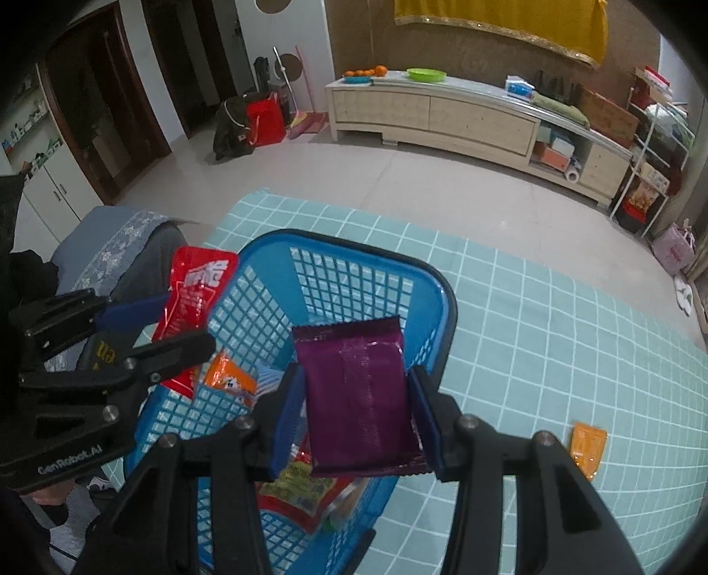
Is there a teal checked tablecloth in this image? Yes
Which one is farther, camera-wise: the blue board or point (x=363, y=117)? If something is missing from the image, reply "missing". missing
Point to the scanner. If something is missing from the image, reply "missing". missing
Where in the image can you see an upright red snack packet? If something is missing from the image, reply "missing". (x=194, y=305)
Locate a purple snack packet with one point. If something is missing from the image, reply "missing". (x=354, y=424)
